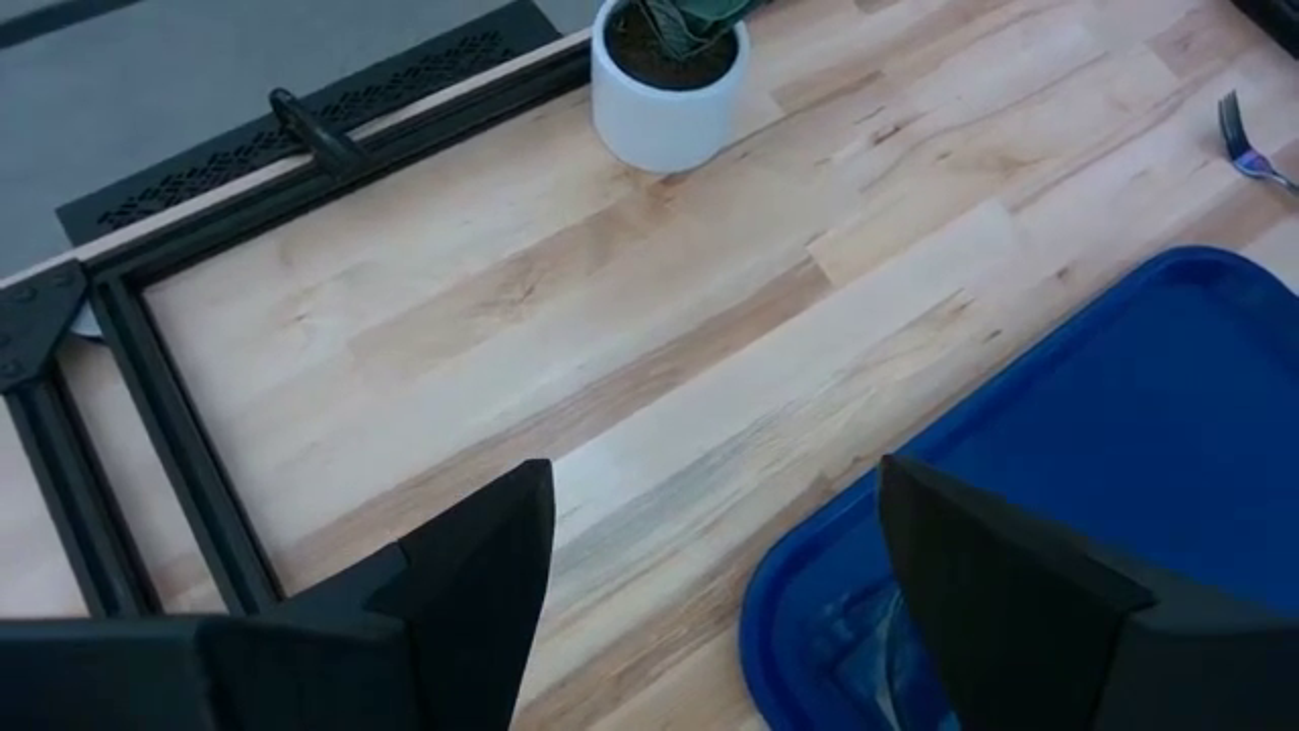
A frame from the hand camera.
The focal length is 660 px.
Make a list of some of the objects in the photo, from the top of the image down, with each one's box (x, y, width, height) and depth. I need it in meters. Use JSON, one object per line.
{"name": "white plant pot", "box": [591, 0, 160, 173], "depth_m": 0.420}
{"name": "green potted plant", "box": [591, 0, 174, 173], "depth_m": 0.404}
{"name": "black plastic object", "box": [57, 0, 503, 246], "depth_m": 0.793}
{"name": "black metal frame", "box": [0, 43, 589, 574], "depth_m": 0.345}
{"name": "black plastic object", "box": [268, 87, 97, 92], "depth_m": 0.405}
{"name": "metal fork", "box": [1218, 91, 81, 104], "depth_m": 0.507}
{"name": "blue tray", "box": [741, 248, 558, 483], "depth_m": 0.427}

